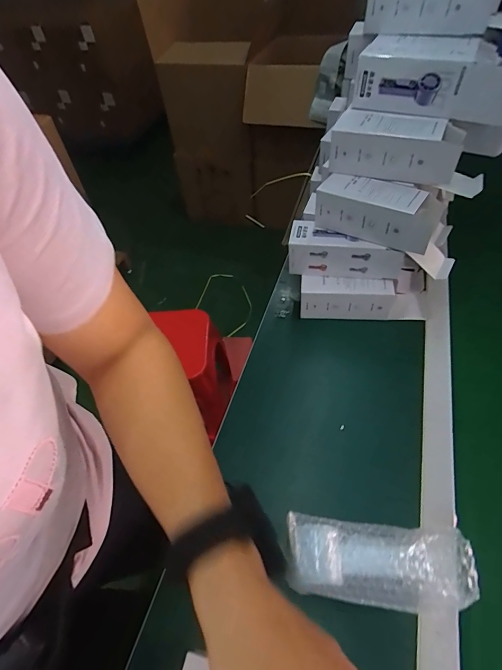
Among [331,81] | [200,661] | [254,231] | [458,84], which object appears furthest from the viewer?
[254,231]

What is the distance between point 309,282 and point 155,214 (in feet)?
6.17

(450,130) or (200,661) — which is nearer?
(200,661)

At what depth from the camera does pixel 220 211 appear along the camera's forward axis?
2.03 meters

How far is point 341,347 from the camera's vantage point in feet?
2.31

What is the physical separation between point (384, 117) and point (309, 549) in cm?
63.7

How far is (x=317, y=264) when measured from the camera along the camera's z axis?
2.077ft

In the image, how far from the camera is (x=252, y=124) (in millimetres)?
1590

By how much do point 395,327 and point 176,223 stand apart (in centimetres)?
184.8

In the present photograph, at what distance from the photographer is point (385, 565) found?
37.2cm

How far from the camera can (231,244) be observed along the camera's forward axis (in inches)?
81.20

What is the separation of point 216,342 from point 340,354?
1.943 feet

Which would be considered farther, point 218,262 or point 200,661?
point 218,262

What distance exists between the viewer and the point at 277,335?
75.9 cm

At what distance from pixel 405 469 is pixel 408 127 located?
0.61m

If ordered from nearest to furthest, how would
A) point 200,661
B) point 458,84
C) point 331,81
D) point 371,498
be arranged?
1. point 200,661
2. point 458,84
3. point 371,498
4. point 331,81

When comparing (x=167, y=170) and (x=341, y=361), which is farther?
(x=167, y=170)

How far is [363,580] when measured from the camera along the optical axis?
372 millimetres

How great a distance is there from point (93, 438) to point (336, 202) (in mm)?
491

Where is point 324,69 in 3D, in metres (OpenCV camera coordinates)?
(0.270, -0.976, 1.298)

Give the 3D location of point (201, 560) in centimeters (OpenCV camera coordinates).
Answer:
(-3.0, 13.8, 21.6)

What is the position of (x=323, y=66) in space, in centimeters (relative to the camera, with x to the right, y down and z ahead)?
(26.8, -99.3, 130.5)

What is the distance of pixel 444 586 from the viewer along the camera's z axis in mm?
360
